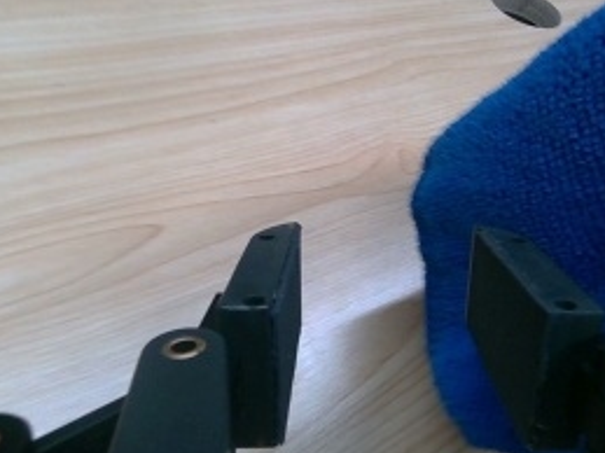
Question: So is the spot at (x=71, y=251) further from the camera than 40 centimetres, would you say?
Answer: No.

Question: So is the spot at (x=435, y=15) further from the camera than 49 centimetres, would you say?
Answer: No.

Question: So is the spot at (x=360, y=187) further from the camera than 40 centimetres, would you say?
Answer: No.

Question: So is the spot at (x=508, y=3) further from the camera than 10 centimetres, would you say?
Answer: Yes.

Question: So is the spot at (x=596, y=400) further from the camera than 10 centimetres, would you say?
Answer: No.

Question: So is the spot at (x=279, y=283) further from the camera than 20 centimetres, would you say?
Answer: No.

